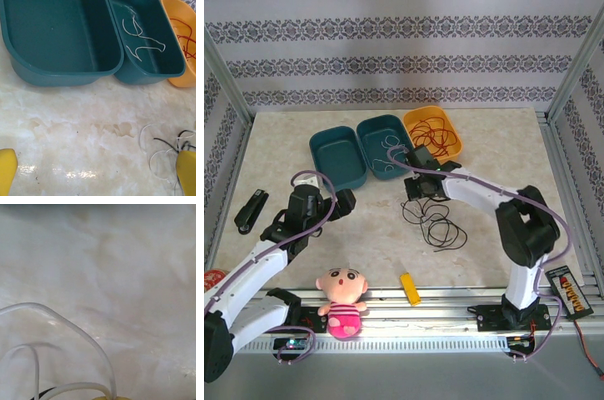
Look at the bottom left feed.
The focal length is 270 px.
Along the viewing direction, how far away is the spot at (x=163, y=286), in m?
0.157 m
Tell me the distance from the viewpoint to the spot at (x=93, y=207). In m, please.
0.165 m
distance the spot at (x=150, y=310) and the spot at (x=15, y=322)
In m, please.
0.082 m
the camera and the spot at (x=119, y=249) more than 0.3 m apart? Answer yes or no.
no
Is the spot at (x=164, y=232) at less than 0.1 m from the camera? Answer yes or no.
no
